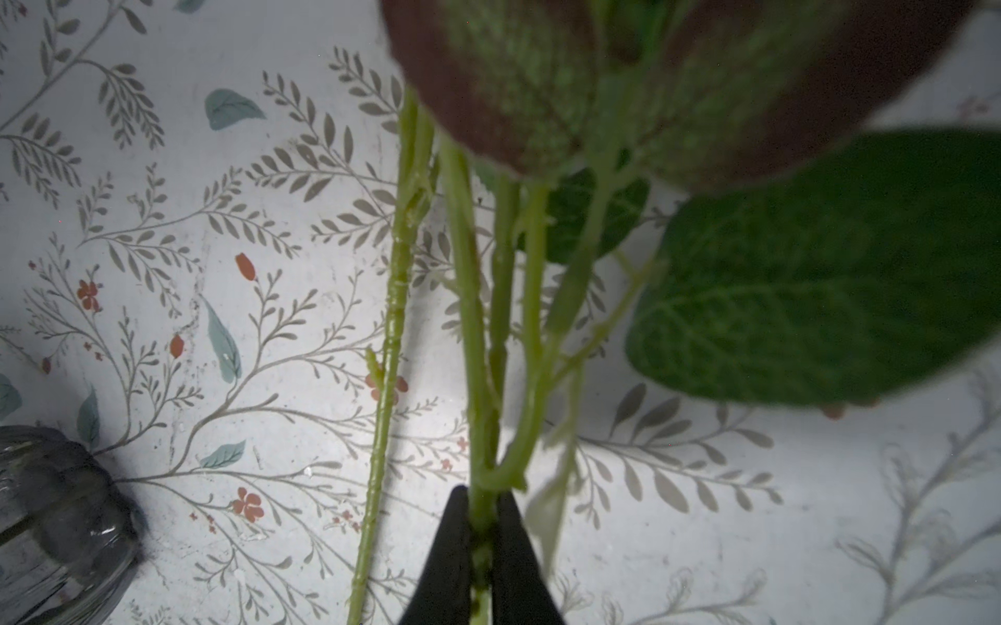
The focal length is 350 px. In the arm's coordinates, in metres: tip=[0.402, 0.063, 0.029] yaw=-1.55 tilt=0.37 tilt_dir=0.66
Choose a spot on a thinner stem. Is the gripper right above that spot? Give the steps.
Thinner stem: at (392, 324)
Spot straight below the gripper: (487, 506)
Error right in the image ≈ -0.036 m
Error up in the image ≈ 0.041 m
Image right, in the arm's axes = (cos(yaw), sin(yaw)) = (cos(-1.55), sin(-1.55)) = (0.021, -1.000)
Image up, in the arm's axes = (-sin(yaw), cos(yaw)) = (1.000, 0.021)
Move = error right × image right + error up × image up = -0.036 × (0.021, -1.000) + 0.041 × (1.000, 0.021) = (0.040, 0.037) m
Target = tip + move = (0.402, 0.063) + (0.040, 0.037) = (0.442, 0.100) m
Distance to move = √(0.040² + 0.037²) = 0.054 m
Lined up (within 0.02 m)? 0.054 ≥ 0.02, so no
